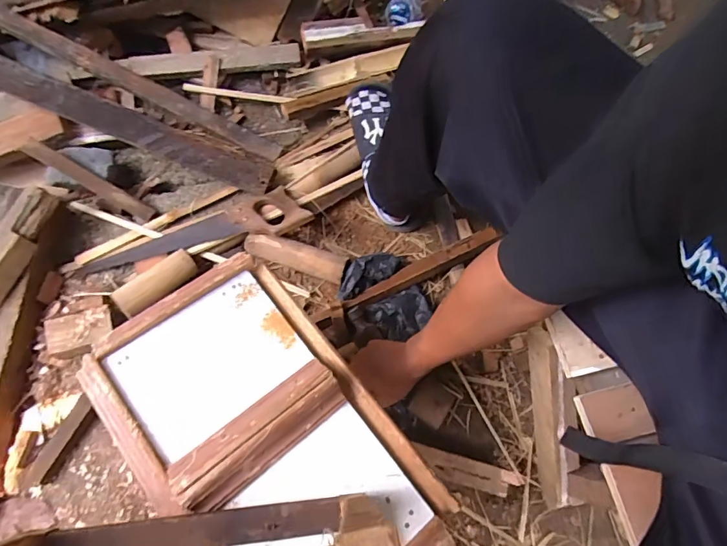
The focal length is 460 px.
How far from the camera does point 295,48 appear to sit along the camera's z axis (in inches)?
37.52

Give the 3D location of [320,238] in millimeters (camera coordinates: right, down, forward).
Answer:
(-79, -64, 842)

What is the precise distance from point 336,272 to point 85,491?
51.1cm

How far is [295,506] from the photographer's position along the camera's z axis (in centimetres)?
41.0

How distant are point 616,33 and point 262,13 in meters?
0.85

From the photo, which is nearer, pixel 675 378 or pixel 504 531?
pixel 675 378

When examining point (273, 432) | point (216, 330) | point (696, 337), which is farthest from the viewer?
point (216, 330)

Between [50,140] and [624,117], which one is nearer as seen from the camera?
[624,117]

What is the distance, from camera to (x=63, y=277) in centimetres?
80.5

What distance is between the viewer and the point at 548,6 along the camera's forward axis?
0.35 metres

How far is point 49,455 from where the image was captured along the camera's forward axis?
0.70 meters

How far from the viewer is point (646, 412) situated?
20.40 inches

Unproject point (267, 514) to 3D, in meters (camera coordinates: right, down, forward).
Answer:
(-0.086, 0.215, 0.406)

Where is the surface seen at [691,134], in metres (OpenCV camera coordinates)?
(0.175, -0.074, 0.244)

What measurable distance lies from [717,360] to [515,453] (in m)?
0.43

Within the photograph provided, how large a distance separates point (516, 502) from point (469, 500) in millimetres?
73

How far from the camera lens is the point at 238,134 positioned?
0.88 m

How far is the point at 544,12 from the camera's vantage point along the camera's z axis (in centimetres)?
35.3

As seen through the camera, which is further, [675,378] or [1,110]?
[1,110]

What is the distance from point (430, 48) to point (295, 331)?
316mm

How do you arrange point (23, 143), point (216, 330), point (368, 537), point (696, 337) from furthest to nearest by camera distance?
point (23, 143) > point (216, 330) > point (696, 337) > point (368, 537)

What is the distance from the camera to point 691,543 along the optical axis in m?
0.33

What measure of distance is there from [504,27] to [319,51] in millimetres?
693
